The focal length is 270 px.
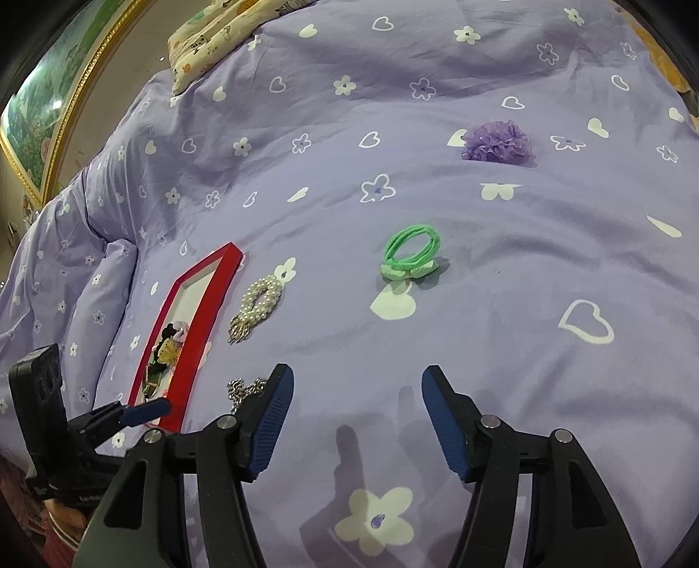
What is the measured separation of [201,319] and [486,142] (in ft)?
1.29

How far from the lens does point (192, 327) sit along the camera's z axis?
29.0 cm

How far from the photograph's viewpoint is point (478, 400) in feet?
0.41

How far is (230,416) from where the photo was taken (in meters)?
0.08

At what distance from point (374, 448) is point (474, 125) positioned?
38.9 centimetres

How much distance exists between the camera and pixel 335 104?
40.0 centimetres

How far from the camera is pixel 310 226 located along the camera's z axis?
31.7cm

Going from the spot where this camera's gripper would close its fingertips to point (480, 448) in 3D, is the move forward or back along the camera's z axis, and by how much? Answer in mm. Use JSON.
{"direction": "back", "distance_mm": 61}

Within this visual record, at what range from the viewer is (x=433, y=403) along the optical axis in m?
0.10

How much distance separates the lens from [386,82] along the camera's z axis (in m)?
0.35

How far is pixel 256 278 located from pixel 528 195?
1.016 feet

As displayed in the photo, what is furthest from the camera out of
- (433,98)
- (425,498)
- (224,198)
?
(224,198)

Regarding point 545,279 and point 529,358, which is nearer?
point 529,358

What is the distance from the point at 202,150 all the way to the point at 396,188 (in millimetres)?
481

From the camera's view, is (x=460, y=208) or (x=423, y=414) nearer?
(x=423, y=414)

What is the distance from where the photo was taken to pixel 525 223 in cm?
16.7

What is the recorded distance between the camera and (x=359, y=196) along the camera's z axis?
0.30 meters

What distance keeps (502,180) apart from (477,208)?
0.143 feet

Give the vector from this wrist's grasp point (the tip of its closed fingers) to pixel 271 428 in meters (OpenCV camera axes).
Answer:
(-0.032, 0.010, -0.043)

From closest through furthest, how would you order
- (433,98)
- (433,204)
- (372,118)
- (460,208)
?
(460,208), (433,204), (433,98), (372,118)

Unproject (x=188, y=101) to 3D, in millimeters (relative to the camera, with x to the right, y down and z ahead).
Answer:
(-383, -458, 402)

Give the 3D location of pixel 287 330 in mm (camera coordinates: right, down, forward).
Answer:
(-62, 28, 241)

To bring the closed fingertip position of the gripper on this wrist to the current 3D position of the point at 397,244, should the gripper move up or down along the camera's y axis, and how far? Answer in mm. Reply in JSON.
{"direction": "up", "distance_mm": 79}

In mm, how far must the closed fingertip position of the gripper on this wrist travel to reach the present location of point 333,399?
58

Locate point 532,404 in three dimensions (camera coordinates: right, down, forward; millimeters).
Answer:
(87, 51, 104)

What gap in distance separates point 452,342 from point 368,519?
11.6 cm

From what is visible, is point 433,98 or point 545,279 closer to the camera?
point 545,279
